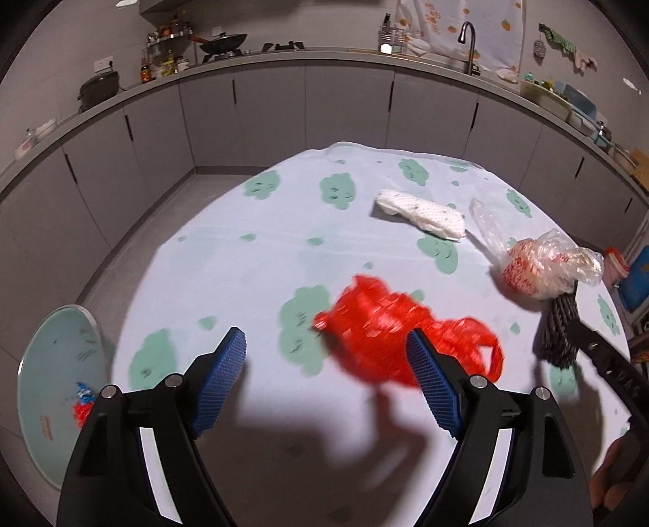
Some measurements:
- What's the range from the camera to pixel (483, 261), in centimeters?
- The camera is separated from pixel (483, 261) by 23 centimeters.
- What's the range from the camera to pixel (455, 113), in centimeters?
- The camera is separated from pixel (455, 113) by 94 centimeters.
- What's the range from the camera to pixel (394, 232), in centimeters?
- The camera is separated from pixel (394, 232) by 25 centimeters.
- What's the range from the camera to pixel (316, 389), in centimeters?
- The camera is separated from pixel (316, 389) by 14 centimeters.
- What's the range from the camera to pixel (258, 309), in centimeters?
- The camera is separated from pixel (258, 309) by 18 centimeters.
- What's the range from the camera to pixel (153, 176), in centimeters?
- The camera is separated from pixel (153, 176) by 112 centimeters.
